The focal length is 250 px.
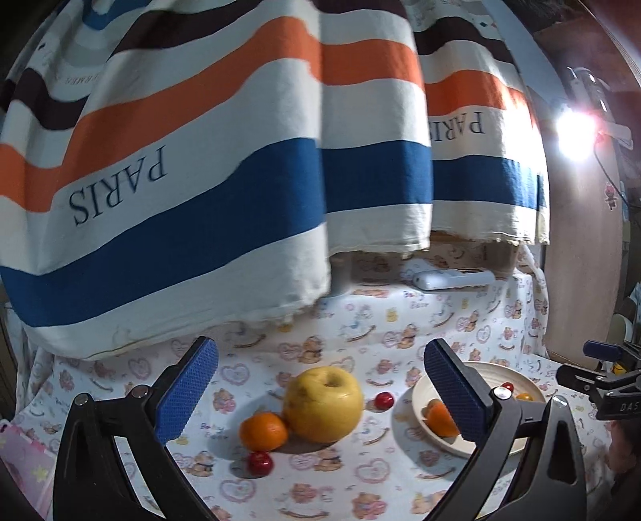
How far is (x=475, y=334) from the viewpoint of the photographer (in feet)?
1.131

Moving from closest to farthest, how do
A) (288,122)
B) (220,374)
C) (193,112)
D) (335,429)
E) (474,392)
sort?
(474,392) < (288,122) < (193,112) < (335,429) < (220,374)

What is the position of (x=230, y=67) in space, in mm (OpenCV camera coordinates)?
(-82, -183, 159)

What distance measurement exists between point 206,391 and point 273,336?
0.119 m

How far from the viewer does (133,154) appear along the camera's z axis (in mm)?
171

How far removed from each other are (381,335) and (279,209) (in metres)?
0.217

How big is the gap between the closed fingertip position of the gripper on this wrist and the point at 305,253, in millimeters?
54

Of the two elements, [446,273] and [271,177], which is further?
[446,273]

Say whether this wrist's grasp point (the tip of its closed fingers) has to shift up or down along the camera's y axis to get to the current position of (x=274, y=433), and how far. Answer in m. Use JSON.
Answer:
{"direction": "down", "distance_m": 0.126}

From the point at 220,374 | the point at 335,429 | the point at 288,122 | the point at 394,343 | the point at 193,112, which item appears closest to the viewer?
the point at 288,122

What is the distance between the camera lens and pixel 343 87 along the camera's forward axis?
0.209 m

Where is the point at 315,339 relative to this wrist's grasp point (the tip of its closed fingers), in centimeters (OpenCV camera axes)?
(-0.4, 4.9, 14.7)

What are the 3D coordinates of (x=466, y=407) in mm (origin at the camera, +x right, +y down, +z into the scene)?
(50, 48, 63)

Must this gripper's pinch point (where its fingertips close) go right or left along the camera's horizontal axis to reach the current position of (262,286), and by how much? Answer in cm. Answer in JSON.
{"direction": "left", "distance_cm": 3.7}

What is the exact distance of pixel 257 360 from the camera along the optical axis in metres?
0.268

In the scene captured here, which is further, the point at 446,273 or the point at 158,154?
the point at 446,273

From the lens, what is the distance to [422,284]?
31.1 cm

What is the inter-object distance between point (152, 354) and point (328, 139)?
0.319 meters

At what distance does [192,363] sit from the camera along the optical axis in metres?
0.083

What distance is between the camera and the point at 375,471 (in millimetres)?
176

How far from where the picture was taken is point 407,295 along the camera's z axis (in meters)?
0.301

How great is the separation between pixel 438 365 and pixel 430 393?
24.9 cm

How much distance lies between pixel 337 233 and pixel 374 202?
0.049 m

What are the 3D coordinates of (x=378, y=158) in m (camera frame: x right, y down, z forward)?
(0.058, -0.107, 0.220)

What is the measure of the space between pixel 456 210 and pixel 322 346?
0.271 m

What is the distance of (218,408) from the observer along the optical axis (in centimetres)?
25.4

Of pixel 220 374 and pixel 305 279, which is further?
pixel 220 374
